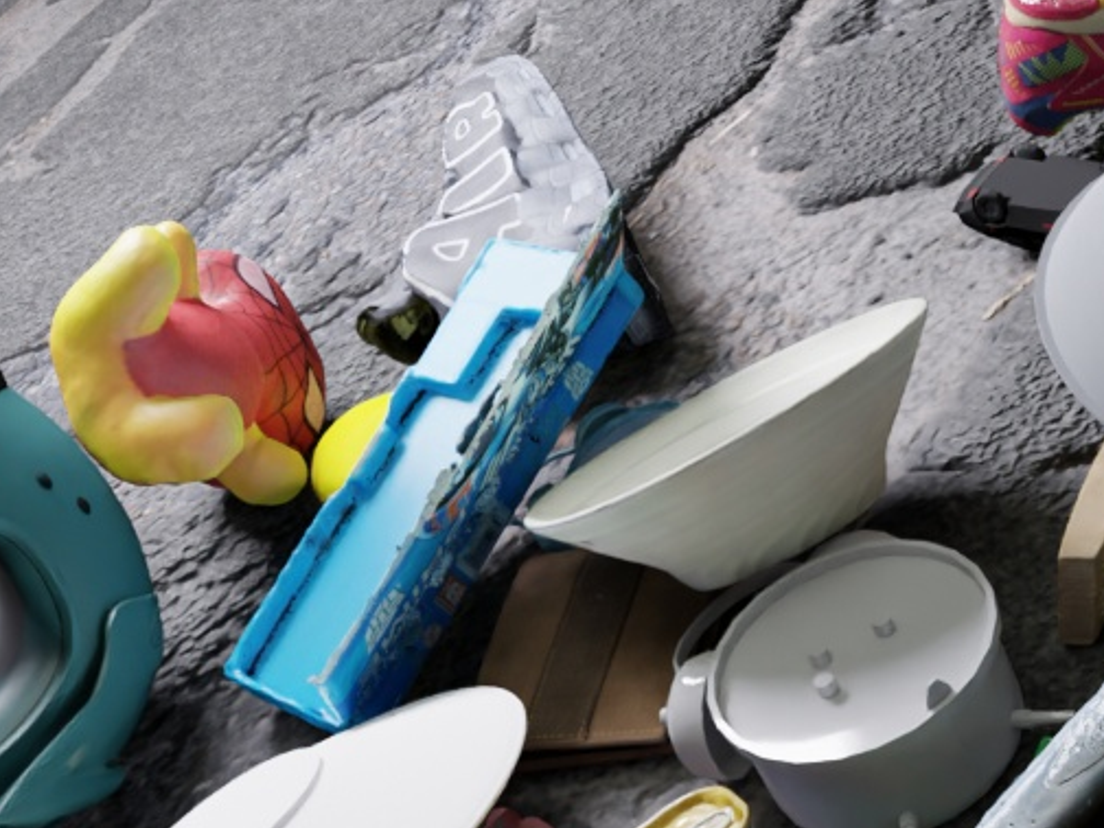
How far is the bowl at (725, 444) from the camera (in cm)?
78.3
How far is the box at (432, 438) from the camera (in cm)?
87.1
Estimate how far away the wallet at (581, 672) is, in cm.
82.7
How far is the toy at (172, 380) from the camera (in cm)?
101.9
